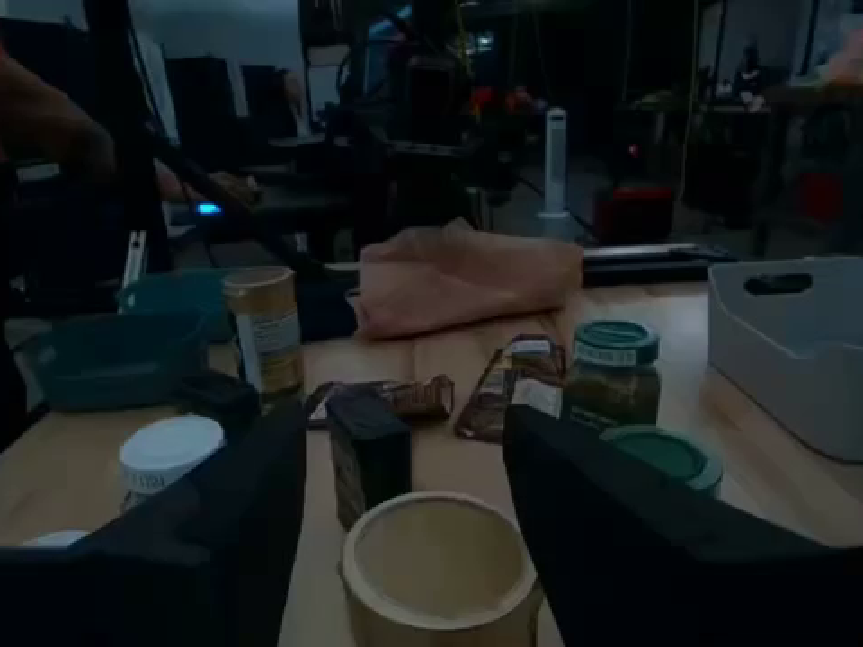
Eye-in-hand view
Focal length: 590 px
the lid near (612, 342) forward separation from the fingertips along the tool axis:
20 centimeters
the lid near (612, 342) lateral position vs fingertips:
right by 13 centimeters
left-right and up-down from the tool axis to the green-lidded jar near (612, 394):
right by 13 centimeters; down by 9 centimeters
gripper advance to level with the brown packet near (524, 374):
34 centimeters
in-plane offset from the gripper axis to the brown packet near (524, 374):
right by 13 centimeters; down by 15 centimeters
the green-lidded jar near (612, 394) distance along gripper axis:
19 centimeters
